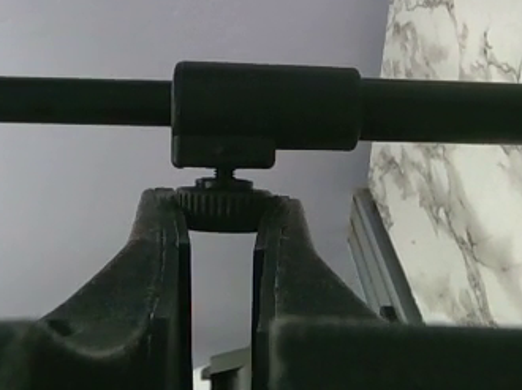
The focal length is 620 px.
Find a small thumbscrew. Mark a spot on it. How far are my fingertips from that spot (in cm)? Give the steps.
Where the fingertips would meet: at (235, 210), depth: about 14.9 cm
Small thumbscrew: at (222, 204), depth: about 12.7 cm
Forward = object depth - fingertip depth = 12.7 - 14.9 = -2.2 cm
Right of the fingertips: about -0.2 cm
Down from the fingertips: about -0.4 cm
Distance = sqrt(forward^2 + right^2 + down^2) = sqrt((-2.2)^2 + (-0.2)^2 + (-0.4)^2) = 2.2 cm
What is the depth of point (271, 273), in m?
0.093
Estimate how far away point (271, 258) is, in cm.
10.0
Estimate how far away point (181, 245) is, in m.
0.106
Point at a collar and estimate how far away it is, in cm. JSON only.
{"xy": [264, 106], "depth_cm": 13.0}
